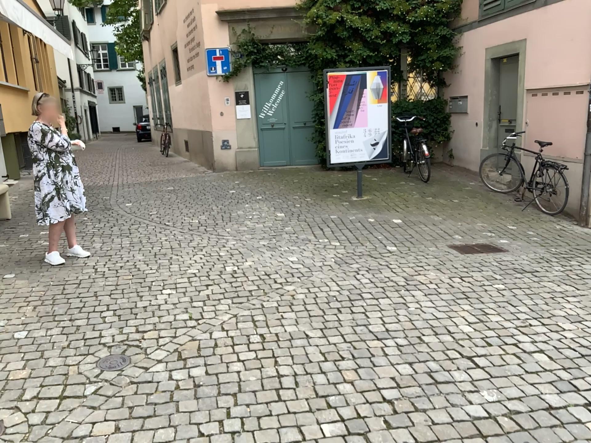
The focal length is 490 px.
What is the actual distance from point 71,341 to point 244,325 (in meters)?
1.11

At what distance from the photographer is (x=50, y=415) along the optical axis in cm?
239

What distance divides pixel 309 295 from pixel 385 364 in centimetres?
119

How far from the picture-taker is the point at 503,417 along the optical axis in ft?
7.81

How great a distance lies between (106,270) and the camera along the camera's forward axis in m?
4.54

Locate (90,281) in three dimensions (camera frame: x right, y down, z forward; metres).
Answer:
(-1.72, 0.51, 4.23)

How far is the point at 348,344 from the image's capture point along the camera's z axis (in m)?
3.12

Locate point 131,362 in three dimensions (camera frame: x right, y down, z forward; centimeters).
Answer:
(-93, 83, 290)

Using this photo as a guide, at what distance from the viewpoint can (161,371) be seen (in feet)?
9.18

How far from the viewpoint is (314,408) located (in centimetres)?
244

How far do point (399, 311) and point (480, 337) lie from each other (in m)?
0.60

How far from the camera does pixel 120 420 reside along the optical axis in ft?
7.72

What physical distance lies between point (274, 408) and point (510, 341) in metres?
1.66

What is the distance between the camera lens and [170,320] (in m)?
3.48

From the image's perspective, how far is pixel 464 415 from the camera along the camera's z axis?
7.85 feet

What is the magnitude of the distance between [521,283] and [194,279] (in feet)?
9.30

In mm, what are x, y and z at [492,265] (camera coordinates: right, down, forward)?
(1924, 417, 4719)
